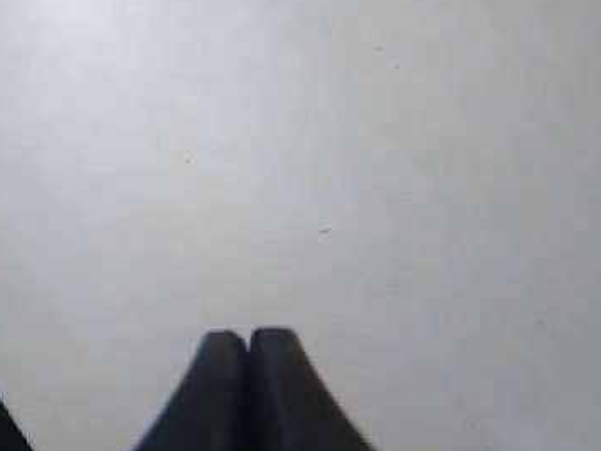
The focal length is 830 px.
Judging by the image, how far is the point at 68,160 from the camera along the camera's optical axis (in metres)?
0.42

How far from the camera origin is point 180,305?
38.6cm

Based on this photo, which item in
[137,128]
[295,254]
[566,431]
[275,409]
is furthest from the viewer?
[137,128]

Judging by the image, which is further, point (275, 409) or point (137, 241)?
point (137, 241)

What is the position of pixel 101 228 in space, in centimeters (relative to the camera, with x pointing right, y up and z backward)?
(-9.7, -0.1, -40.3)

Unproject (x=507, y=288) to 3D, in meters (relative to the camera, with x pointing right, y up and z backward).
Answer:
(0.088, -0.027, -0.365)

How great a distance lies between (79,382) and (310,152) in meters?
0.15

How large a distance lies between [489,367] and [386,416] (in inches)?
1.86

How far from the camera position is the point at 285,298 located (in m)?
0.38

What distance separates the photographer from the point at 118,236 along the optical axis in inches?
15.76

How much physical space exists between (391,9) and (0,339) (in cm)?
24.9

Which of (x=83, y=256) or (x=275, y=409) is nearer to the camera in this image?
(x=275, y=409)

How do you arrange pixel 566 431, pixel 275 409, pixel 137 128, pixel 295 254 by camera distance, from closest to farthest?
pixel 275 409, pixel 566 431, pixel 295 254, pixel 137 128

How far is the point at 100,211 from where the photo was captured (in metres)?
0.41

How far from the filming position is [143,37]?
0.43 m

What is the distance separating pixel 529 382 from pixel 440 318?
4.3 cm

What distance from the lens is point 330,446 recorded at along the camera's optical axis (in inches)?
3.37

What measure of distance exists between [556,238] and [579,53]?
0.09 m

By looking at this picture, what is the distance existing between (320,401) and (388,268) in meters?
0.28

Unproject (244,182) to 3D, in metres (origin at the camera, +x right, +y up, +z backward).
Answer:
(-0.027, 0.021, -0.397)

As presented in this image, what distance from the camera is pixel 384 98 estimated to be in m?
0.40

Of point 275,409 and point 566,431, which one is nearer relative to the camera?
point 275,409

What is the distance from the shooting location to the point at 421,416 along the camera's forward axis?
356mm
